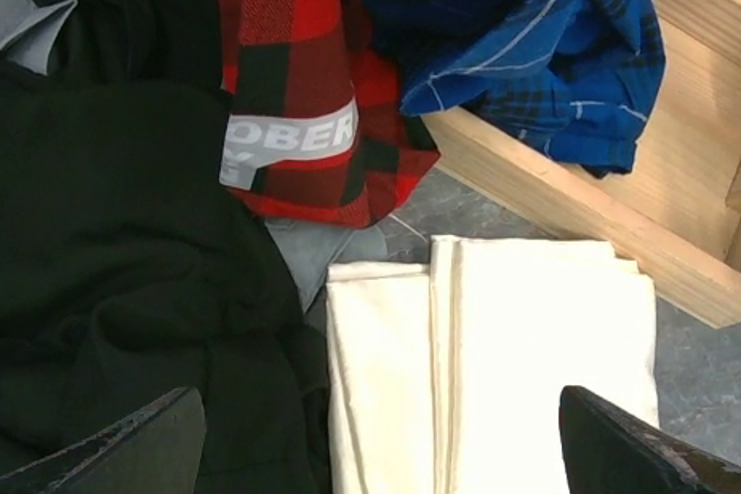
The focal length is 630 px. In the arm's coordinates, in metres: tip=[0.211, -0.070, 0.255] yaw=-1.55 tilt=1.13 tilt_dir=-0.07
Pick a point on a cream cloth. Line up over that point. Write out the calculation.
Cream cloth: pixel (453, 358)
Going straight down, the gripper lands at: (312, 441)
Offset right in the image ≈ 0.087 m
Offset up in the image ≈ 0.050 m
Image right, in the arm's axes = (cos(yaw), sin(yaw)) = (cos(-1.55), sin(-1.55)) = (0.021, -1.000)
Image up, in the arm's axes = (-sin(yaw), cos(yaw)) = (1.000, 0.021)
Move = offset right × image right + offset up × image up = 0.087 × (0.021, -1.000) + 0.050 × (1.000, 0.021) = (0.052, -0.086) m
Goal = tip + move = (0.211, -0.070) + (0.052, -0.086) = (0.263, -0.156) m
Length of the move = √(0.052² + (-0.086)²) = 0.100 m
Lined up before moving (within 0.02 m)? 0.100 ≥ 0.02, so no
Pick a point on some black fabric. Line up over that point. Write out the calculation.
Black fabric: pixel (66, 274)
Going straight down, the gripper lands at: (312, 441)
Offset right in the image ≈ -0.127 m
Offset up in the image ≈ 0.081 m
Image right, in the arm's axes = (cos(yaw), sin(yaw)) = (cos(-1.55), sin(-1.55)) = (0.021, -1.000)
Image up, in the arm's axes = (-sin(yaw), cos(yaw)) = (1.000, 0.021)
Move = offset right × image right + offset up × image up = -0.127 × (0.021, -1.000) + 0.081 × (1.000, 0.021) = (0.078, 0.129) m
Goal = tip + move = (0.211, -0.070) + (0.078, 0.129) = (0.289, 0.059) m
Length of the move = √(0.078² + 0.129²) = 0.151 m
Lined up before moving (within 0.02 m)? 0.151 ≥ 0.02, so no
